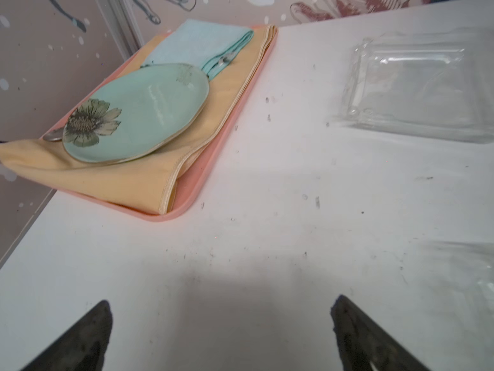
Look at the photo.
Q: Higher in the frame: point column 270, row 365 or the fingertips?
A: the fingertips
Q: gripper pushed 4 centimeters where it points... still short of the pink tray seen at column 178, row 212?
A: yes
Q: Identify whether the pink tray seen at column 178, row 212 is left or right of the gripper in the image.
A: left
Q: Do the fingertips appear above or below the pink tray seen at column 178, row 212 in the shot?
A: below
